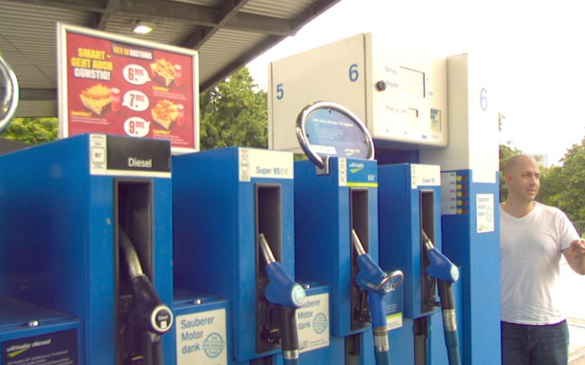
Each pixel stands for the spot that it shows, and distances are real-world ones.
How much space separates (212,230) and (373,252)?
20.5 m

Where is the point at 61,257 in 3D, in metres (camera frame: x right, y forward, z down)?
(-1.00, 2.31, 0.31)

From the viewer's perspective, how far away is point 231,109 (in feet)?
5.12

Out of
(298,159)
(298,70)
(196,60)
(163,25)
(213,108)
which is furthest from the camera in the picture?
(298,70)

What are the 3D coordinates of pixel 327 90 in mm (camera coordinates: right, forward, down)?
(122, 2059, -319)

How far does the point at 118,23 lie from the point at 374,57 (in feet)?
2.96

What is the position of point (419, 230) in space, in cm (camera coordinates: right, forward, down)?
(54, 243, 20)

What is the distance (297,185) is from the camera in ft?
5.77

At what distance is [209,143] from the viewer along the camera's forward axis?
1.70 m

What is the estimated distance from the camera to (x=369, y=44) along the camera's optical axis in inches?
75.0

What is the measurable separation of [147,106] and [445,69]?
124 cm

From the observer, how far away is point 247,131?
5.22 ft

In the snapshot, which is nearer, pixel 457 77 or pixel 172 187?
pixel 172 187

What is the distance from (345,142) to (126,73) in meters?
0.79

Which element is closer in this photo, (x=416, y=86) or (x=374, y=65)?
(x=374, y=65)

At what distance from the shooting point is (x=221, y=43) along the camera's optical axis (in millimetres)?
1516

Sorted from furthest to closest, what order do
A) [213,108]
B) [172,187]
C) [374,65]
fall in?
[374,65] > [213,108] > [172,187]

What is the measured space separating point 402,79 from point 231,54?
2.70 feet

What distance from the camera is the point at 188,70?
1.54 metres

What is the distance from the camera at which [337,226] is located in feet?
7.28

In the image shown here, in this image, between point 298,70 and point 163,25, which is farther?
point 298,70

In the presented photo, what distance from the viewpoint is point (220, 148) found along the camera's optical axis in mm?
1566

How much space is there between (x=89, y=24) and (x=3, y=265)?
1.21 m
